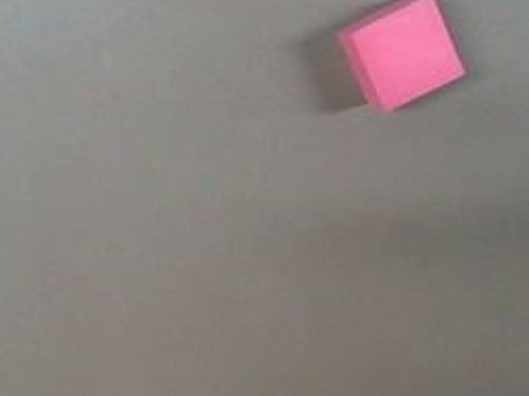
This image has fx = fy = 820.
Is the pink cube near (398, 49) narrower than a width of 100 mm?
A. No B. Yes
B. Yes
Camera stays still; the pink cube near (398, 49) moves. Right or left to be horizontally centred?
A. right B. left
B. left
